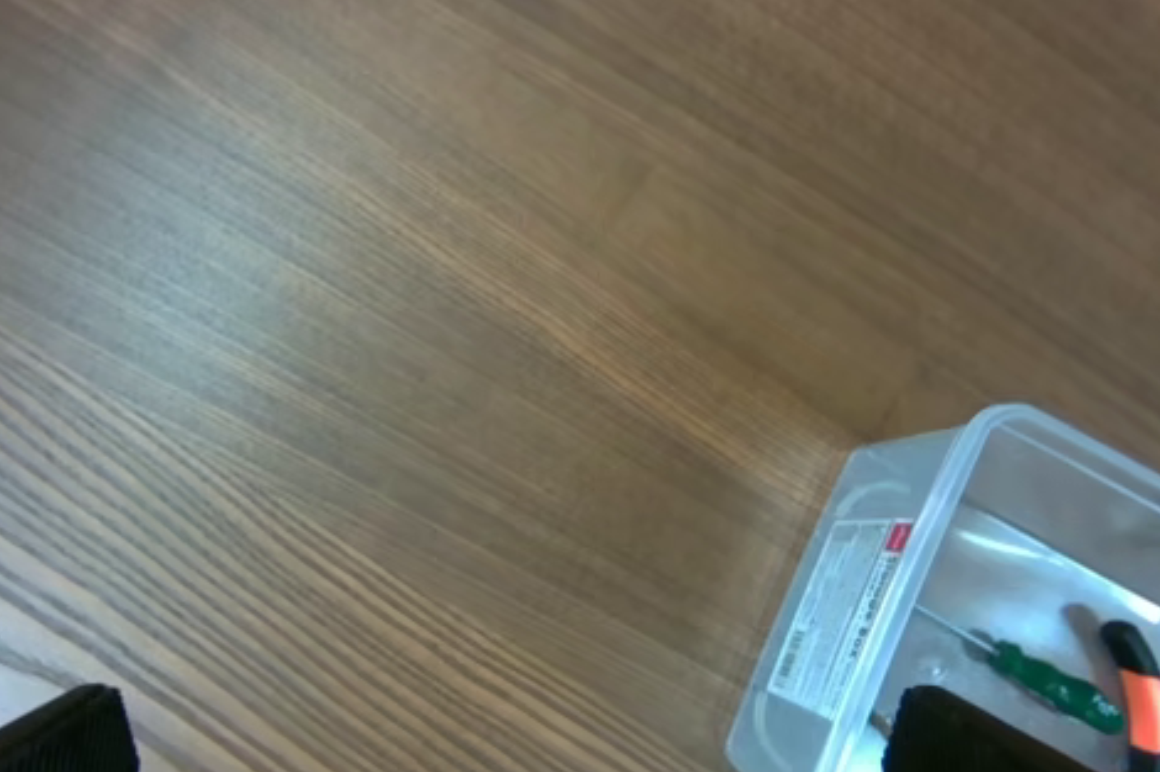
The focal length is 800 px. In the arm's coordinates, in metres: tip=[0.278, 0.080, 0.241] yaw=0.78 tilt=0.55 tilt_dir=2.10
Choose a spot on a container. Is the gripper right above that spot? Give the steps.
Container: at (995, 524)
Spot straight below the gripper: (427, 562)
Offset right in the image ≈ 0.275 m
Offset up in the image ≈ 0.016 m
Image right, in the arm's axes = (cos(yaw), sin(yaw)) = (cos(0.78), sin(0.78)) = (0.711, 0.703)
Image up, in the arm's axes = (-sin(yaw), cos(yaw)) = (-0.703, 0.711)
Move = offset right · image right + offset up · image up = 0.275 · (0.711, 0.703) + 0.016 · (-0.703, 0.711) = (0.184, 0.205) m
Target = tip + move = (0.278, 0.080) + (0.184, 0.205) = (0.462, 0.285) m
Length of the move = √(0.184² + 0.205²) = 0.275 m
Lined up (within 0.02 m)? 0.275 ≥ 0.02, so no
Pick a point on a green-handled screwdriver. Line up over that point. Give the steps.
Green-handled screwdriver: at (1072, 696)
Spot straight below the gripper: (427, 562)
Offset right in the image ≈ 0.310 m
Offset up in the image ≈ -0.066 m
Image right, in the arm's axes = (cos(yaw), sin(yaw)) = (cos(0.78), sin(0.78)) = (0.711, 0.703)
Image up, in the arm's axes = (-sin(yaw), cos(yaw)) = (-0.703, 0.711)
Move = offset right · image right + offset up · image up = 0.310 · (0.711, 0.703) + (-0.066) · (-0.703, 0.711) = (0.267, 0.171) m
Target = tip + move = (0.278, 0.080) + (0.267, 0.171) = (0.545, 0.251) m
Length of the move = √(0.267² + 0.171²) = 0.317 m
Lined up already (within 0.02 m)? 0.317 ≥ 0.02, so no
